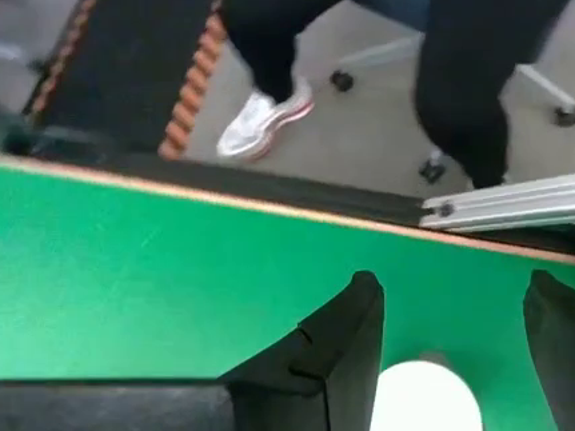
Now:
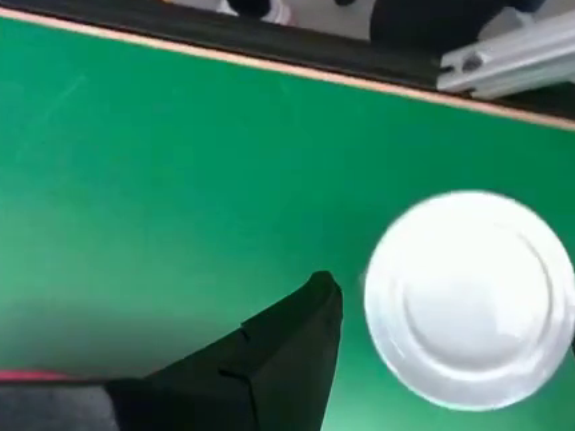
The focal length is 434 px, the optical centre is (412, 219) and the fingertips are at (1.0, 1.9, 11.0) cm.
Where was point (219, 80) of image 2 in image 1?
[260, 224]
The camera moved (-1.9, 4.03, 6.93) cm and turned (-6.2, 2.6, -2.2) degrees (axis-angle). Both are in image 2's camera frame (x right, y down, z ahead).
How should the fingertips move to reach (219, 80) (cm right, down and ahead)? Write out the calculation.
In image 1: (260, 224)
Lens distortion: small
With the camera's turn undone = (260, 224) rotated by (6.2, -2.6, 2.2) degrees = (237, 170)
Disparity in y = 170 - 80 = 90 px
Pixels from centre = 170 - 219 = -49 px
Depth = (focal length · move down - pixels from centre · move ahead) / disparity = (434 · 4.03 - (-49) · 6.93) / 90 = (1749.02 - (-339.57)) / 90 = 2088.59 / 90 = 23.2 cm
Right of the camera = (x - centre x) · depth / focal length = (219 - 412) · 23.2 / 434 = -10.3 cm
Down from the camera = (y - centre y) · depth / focal length = (80 - 219) · 23.2 / 434 = -7.4 cm
Offset = (right, down, depth) - fingertips = (-10.3, -7.4, 23.2) - (1.0, 1.9, 11.0) = (-11.3, -9.3, 12.2) cm
Would the fingertips close on that exact spot? no
